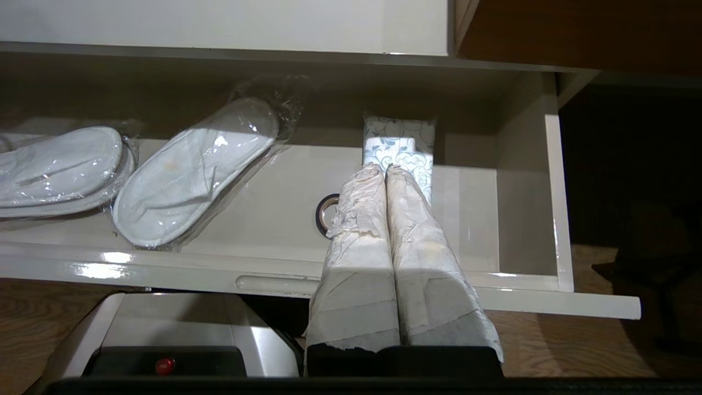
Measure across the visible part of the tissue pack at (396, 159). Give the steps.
Real size ≈ 9.9 cm
Edges: (362, 158), (432, 161)
Size in the image = √((432 − 362)² + (161 − 158)²) = 70 px
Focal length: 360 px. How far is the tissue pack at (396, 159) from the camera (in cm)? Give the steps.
Depth = focal length × real size / size in the image = 360 × 9.9 / 70 = 50.9 cm
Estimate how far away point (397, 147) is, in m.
0.50
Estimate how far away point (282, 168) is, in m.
0.54
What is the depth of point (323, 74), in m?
0.50
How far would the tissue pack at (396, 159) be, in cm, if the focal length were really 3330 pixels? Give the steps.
Depth = focal length × real size / size in the image = 3330 × 9.9 / 70 = 471.0 cm
